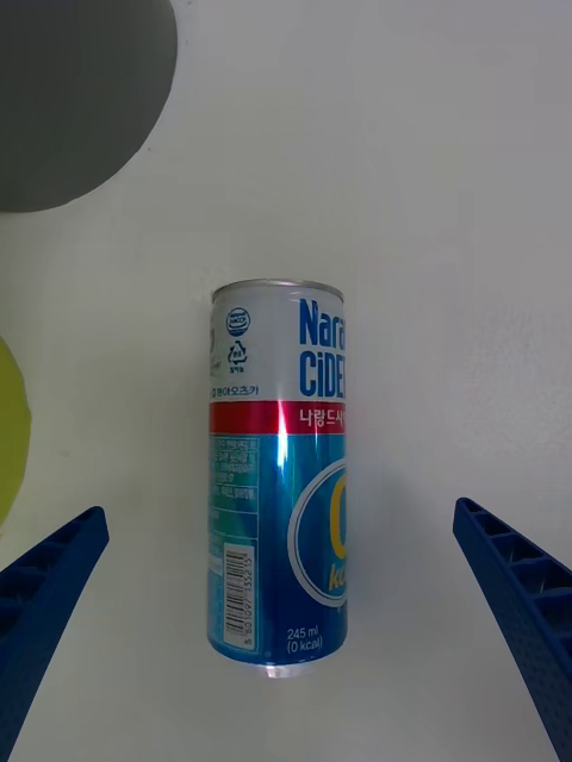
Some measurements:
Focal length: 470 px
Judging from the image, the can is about 12.7cm long.
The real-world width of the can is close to 4.8cm.
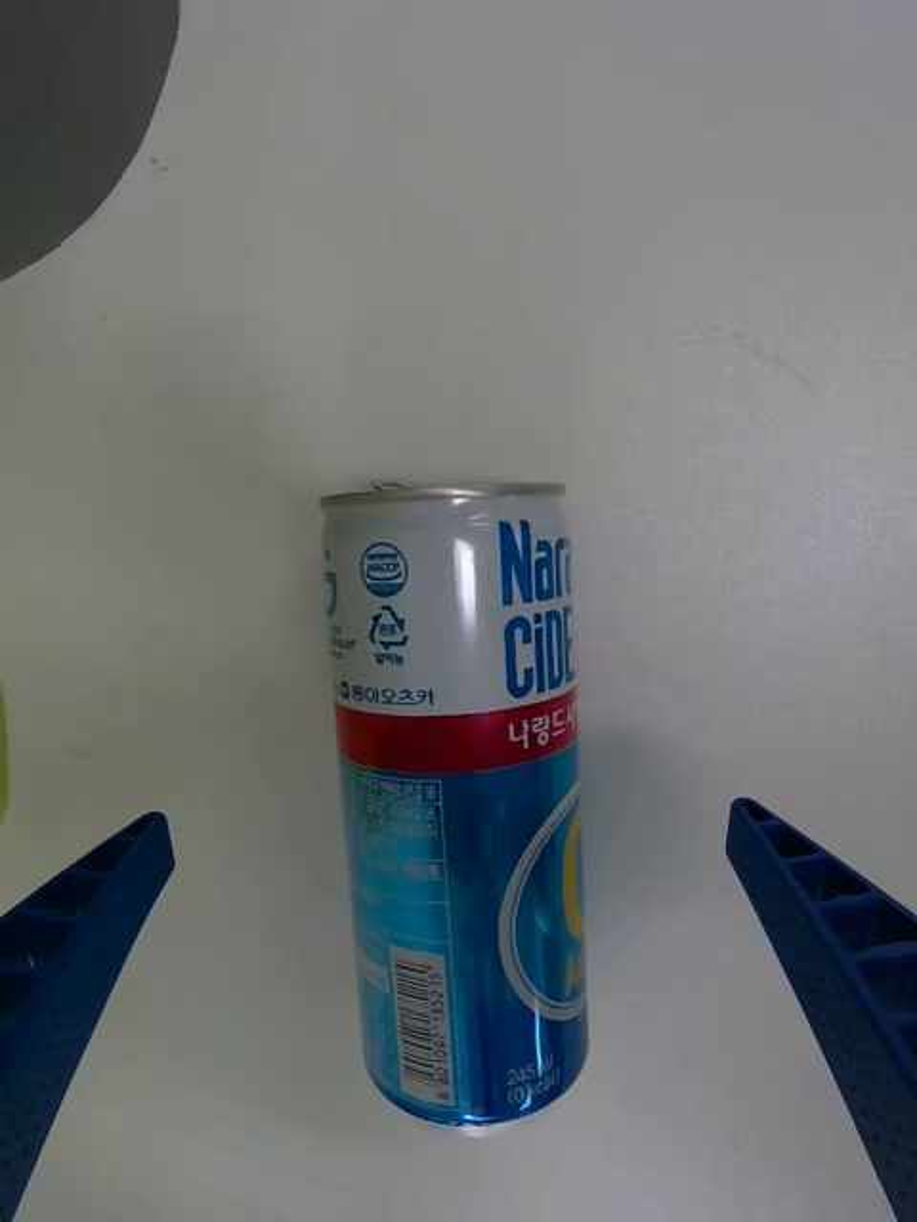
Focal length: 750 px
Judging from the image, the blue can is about 12.8cm long.
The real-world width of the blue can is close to 4.9cm.
